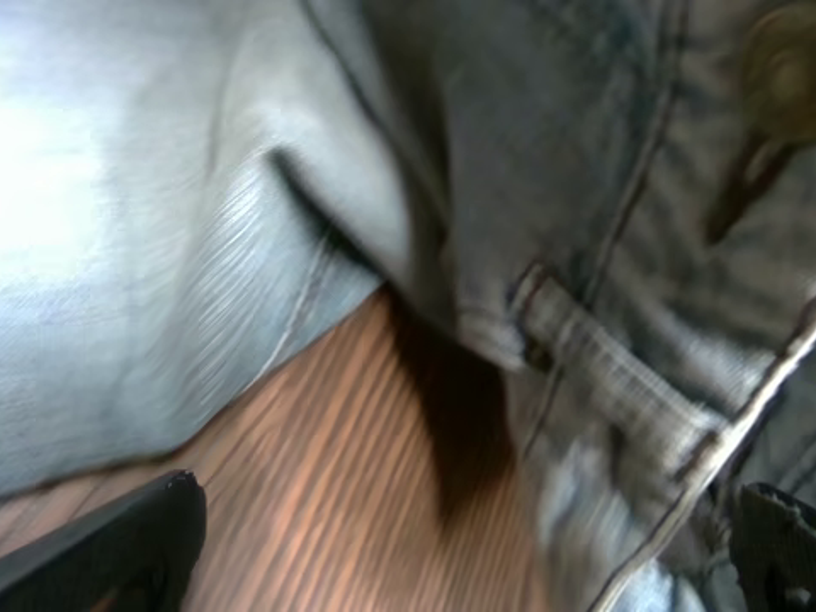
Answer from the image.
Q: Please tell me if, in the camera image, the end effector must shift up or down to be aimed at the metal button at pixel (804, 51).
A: Camera frame says up.
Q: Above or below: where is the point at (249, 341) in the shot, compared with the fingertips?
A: In the shot, the point at (249, 341) is above the fingertips.
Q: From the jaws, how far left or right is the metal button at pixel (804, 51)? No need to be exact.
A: 5 cm to the right, more or less.
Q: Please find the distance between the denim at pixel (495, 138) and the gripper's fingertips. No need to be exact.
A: I estimate 8 cm.
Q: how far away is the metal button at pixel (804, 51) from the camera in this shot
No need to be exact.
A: I'd say 8 cm.
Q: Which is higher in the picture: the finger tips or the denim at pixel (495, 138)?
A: The denim at pixel (495, 138) is higher in the picture.
